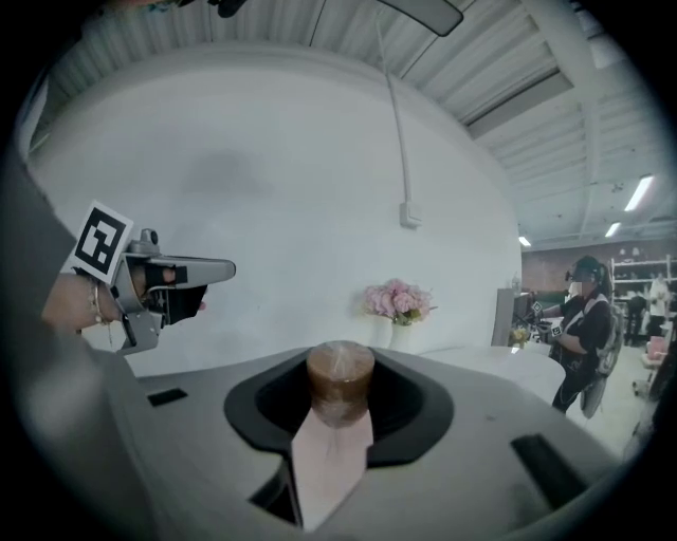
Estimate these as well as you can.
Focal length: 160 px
Input: I need to know: is pixel x=251, y=218 over 25 cm from the camera? Yes or no?
Output: yes
Input: Would you say pixel x=468, y=268 is behind pixel x=318, y=286, depth-wise, from the camera's view? Yes or no?
Output: yes
Input: Tell me the distance between the camera and pixel x=341, y=135.
Output: Close to 54.0 cm.
Input: Estimate the distance from the camera to pixel x=349, y=320.
Output: 51.6 cm from the camera.
